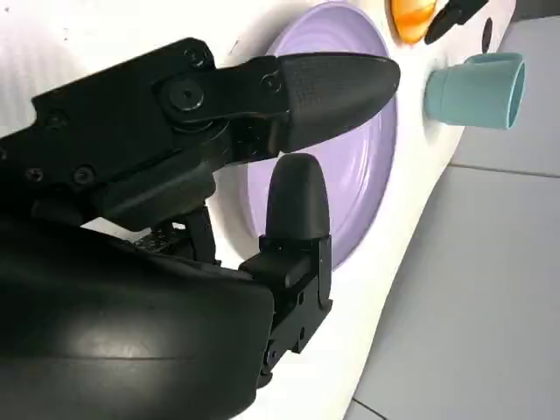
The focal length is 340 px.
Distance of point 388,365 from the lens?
~45.0 cm.
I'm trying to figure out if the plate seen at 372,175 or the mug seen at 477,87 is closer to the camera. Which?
The plate.
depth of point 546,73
~54.2 cm.
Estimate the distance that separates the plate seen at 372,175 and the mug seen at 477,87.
~16.9 cm.
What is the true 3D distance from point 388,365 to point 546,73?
~51.8 cm.
